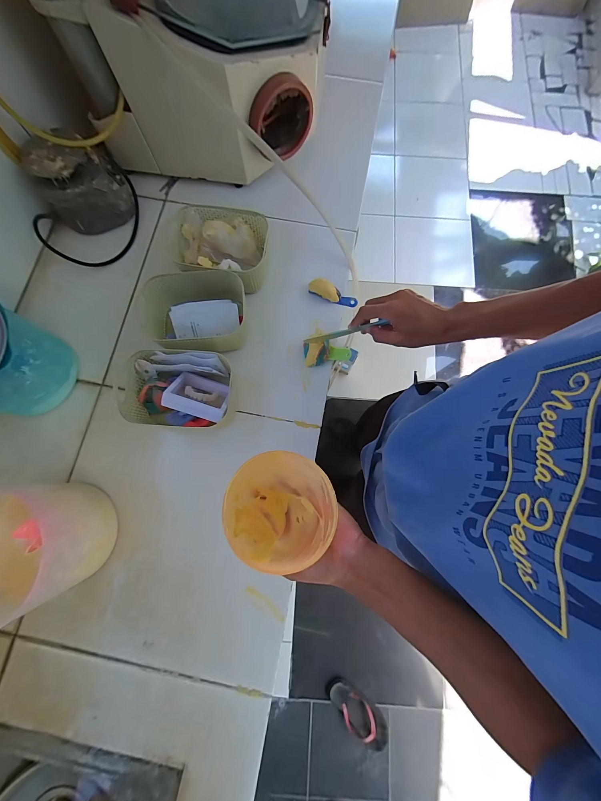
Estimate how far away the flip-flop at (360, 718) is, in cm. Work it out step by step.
Opposite edges: (326, 686), (387, 741)
Actual size ≈ 30.8 cm
Apparent size = √((387 − 326)² + (741 − 686)²) = 82 px
Focal length ≈ 300 px
Distance from the camera = focal length × actual size ÷ apparent size = 300 × 30.8 ÷ 82 = 112.7 cm
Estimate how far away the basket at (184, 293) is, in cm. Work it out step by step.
Opposite edges: (139, 309), (244, 309)
Actual size ≈ 18.3 cm
Apparent size = 244 − 139 = 105 px
Distance from the camera = focal length × actual size ÷ apparent size = 300 × 18.3 ÷ 105 = 52.3 cm
